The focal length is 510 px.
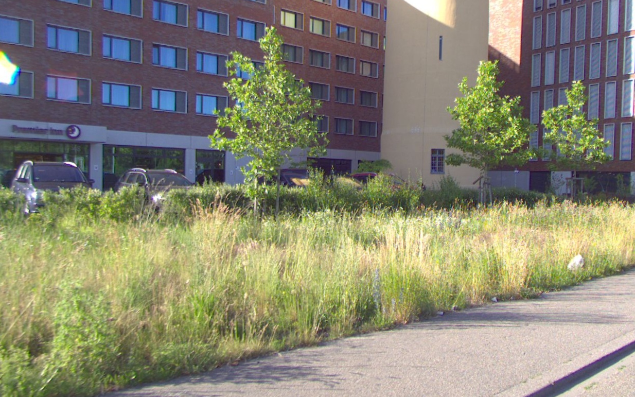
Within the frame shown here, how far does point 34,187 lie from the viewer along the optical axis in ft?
43.9

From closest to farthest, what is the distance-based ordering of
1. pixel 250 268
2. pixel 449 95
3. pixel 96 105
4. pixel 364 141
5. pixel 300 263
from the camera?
pixel 300 263 → pixel 250 268 → pixel 96 105 → pixel 449 95 → pixel 364 141

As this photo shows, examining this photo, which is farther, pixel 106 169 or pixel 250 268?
pixel 106 169

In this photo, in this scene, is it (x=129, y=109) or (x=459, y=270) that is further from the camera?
(x=129, y=109)

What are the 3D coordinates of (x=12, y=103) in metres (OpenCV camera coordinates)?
(-18.12, -5.43, 30.63)

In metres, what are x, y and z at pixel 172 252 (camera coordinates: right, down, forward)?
(-2.20, 0.79, 7.81)

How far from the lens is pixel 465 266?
7.06 metres

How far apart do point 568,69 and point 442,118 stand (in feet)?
49.2

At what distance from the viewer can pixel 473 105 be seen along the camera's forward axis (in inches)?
813

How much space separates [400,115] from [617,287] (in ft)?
111

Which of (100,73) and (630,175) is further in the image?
(630,175)

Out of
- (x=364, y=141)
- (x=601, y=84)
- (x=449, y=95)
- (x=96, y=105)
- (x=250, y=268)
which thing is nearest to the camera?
(x=250, y=268)

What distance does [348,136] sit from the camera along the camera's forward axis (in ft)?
169

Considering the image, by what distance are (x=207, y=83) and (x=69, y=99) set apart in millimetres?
9533

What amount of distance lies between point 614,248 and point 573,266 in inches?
87.1

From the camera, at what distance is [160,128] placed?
1417 inches

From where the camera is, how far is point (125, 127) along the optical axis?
3456 centimetres

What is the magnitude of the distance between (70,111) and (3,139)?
13.2 feet

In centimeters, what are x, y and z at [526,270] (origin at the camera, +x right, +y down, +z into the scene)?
(339, 112, 825)

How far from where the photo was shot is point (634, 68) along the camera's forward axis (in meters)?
40.7

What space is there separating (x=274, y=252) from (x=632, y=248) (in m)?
7.20

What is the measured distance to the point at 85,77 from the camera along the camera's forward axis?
3289 centimetres

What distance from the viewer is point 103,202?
12.3m
